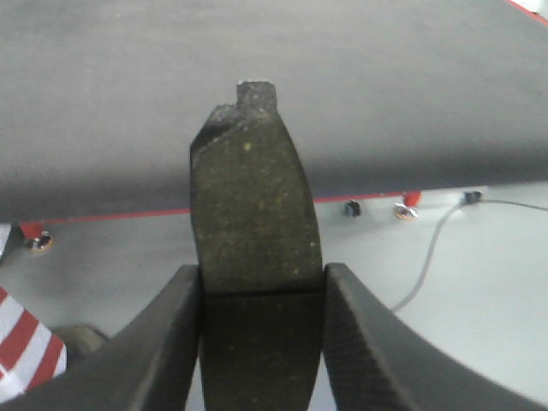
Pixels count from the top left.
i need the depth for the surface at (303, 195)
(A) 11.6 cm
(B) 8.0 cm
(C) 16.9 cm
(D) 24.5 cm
(A) 11.6 cm
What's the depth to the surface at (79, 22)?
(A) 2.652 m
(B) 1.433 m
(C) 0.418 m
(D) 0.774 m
(D) 0.774 m
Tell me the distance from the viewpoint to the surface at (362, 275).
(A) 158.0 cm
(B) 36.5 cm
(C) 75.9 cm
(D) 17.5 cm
(A) 158.0 cm
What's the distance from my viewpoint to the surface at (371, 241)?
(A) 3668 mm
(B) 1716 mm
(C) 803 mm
(B) 1716 mm
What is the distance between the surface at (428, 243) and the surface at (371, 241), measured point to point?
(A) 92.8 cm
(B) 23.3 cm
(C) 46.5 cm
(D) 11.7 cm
(B) 23.3 cm
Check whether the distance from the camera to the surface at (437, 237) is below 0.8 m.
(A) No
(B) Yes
(A) No
